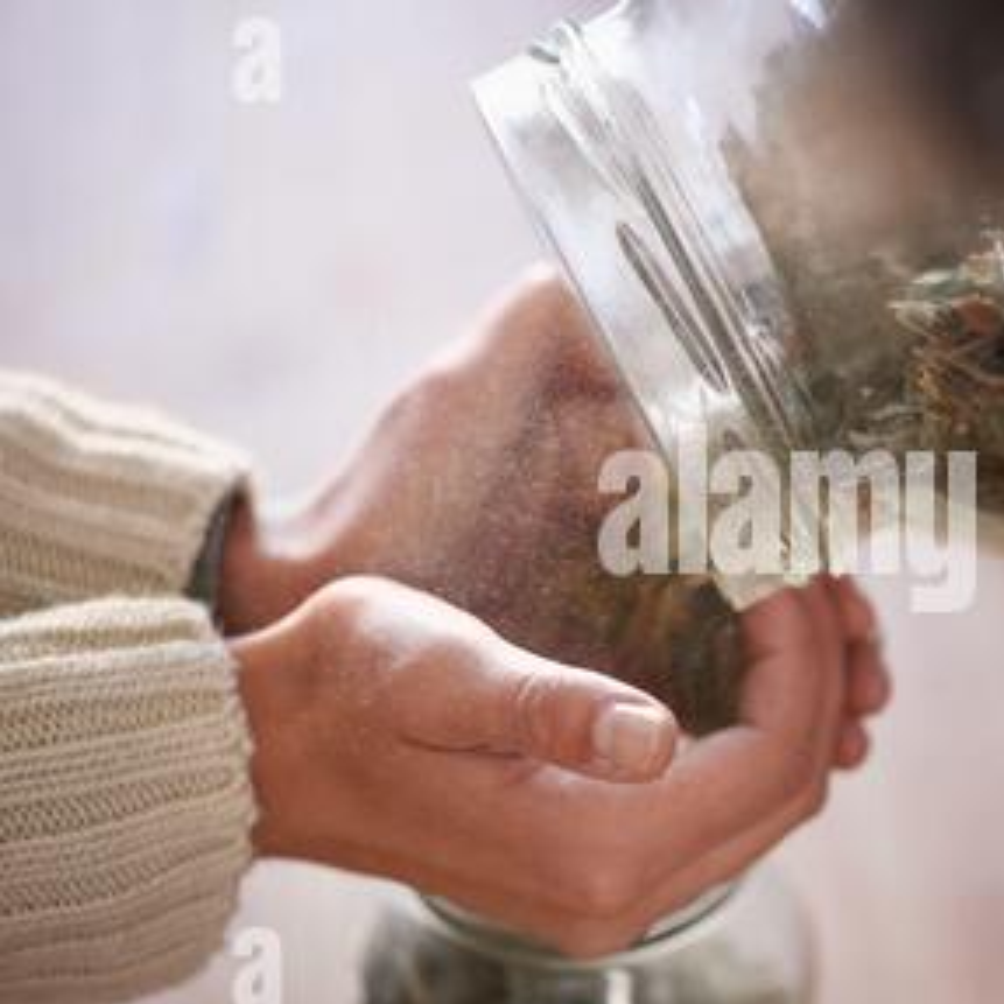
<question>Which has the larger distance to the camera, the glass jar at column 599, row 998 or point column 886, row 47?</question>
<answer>the glass jar at column 599, row 998</answer>
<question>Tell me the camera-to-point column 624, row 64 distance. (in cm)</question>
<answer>about 73.1 centimeters</answer>
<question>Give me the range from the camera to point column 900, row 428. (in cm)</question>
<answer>about 72.6 centimeters</answer>
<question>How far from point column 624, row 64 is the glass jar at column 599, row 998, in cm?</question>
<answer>about 21.7 centimeters</answer>
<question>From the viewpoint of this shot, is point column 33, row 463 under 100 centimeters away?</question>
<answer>yep</answer>
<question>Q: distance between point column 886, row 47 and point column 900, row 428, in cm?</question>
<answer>about 7.6 centimeters</answer>
